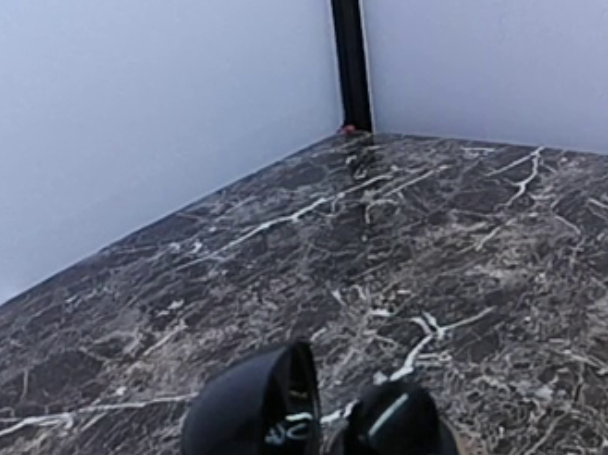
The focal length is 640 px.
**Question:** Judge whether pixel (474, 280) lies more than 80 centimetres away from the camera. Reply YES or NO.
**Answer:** NO

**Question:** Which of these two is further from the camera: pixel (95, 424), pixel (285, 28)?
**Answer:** pixel (285, 28)

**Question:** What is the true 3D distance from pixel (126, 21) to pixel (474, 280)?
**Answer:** 45.0 centimetres

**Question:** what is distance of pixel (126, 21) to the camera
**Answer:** 64.1 centimetres

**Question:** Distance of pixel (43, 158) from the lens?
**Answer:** 59.4 centimetres

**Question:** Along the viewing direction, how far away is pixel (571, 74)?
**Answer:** 72.0 centimetres

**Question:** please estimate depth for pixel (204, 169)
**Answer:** 75.3 centimetres

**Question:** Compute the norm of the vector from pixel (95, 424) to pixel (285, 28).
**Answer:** 60.8 centimetres

